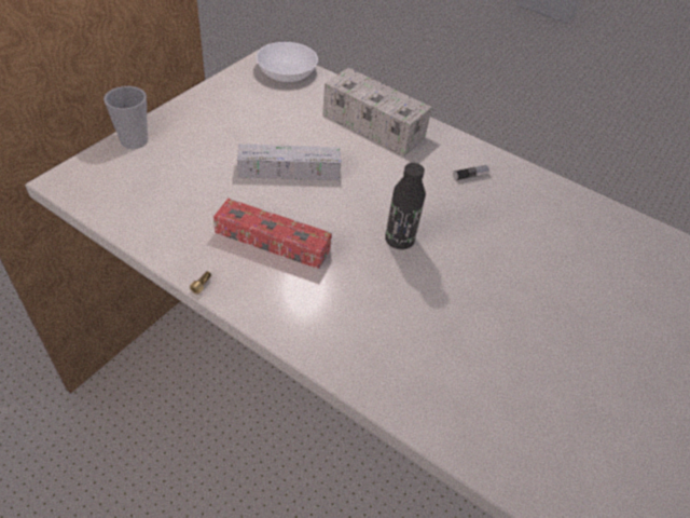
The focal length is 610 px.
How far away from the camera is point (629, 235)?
3.420 ft

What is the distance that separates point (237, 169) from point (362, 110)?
26.3cm

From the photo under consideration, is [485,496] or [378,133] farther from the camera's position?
[378,133]

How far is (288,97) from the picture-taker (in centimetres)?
123.7

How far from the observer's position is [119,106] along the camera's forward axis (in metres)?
1.073

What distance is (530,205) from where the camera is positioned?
107.4 cm

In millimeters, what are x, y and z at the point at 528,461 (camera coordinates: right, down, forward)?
(226, 248, 756)

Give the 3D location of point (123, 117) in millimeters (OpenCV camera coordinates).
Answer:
(-375, -240, 1030)

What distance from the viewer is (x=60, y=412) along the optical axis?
1.730 metres

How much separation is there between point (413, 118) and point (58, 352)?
116.0cm

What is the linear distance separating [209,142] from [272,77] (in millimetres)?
224

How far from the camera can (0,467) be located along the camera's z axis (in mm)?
1613

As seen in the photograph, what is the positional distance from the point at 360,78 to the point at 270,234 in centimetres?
42.1

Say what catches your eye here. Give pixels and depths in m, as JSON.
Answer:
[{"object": "bowl", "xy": [287, 60], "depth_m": 1.315}, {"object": "bottle", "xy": [405, 208], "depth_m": 0.912}, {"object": "box", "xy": [376, 111], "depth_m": 1.114}]

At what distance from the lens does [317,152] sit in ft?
3.482

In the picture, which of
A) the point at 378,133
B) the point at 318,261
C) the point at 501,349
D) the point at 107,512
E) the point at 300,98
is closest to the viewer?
the point at 501,349

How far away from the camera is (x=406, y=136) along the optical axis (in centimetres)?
110.4

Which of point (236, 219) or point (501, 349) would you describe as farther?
point (236, 219)
